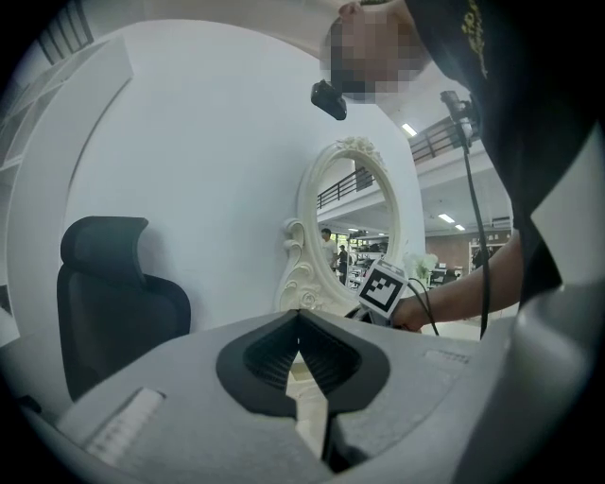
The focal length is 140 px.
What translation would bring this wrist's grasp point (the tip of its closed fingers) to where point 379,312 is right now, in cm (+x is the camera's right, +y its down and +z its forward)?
(11.7, 6.0, 8.4)

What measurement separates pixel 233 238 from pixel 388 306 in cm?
38.1

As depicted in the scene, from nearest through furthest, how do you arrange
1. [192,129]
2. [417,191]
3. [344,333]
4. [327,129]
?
[344,333] < [192,129] < [327,129] < [417,191]

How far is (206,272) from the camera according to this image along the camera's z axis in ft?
1.107

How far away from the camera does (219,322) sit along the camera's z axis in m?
0.342

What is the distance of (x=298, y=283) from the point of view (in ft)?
1.327

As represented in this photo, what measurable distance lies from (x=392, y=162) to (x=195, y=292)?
41.05 inches

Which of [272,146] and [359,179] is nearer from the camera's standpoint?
[272,146]

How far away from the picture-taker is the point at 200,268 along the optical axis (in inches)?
13.06

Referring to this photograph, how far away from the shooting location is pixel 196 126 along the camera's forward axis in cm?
31.3

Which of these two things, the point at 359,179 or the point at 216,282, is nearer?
the point at 216,282

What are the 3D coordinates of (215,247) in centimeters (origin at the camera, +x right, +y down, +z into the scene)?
(-22.9, 1.7, 34.8)

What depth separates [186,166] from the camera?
31.2cm

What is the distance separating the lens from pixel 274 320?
0.286 feet

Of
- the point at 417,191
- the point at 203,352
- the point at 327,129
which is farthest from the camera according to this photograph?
the point at 417,191

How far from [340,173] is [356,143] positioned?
0.512 ft

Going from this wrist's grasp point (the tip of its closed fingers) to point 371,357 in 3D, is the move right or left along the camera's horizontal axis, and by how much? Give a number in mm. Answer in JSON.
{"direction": "right", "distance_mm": 23}

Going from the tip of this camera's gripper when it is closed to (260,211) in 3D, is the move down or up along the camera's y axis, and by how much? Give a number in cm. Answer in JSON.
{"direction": "up", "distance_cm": 13.9}

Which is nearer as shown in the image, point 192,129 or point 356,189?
point 192,129

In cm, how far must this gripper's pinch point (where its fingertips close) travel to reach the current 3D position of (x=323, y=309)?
36.9

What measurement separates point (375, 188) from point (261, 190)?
52.7 centimetres

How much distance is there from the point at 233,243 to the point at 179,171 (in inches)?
10.43

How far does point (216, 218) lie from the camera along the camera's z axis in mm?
349

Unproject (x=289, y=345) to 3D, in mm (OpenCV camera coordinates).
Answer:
(-8, 76, 89)

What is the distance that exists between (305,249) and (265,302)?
197 mm

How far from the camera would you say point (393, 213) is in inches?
23.84

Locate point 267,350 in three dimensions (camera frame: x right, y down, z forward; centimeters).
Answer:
(-1.9, 6.3, 6.9)
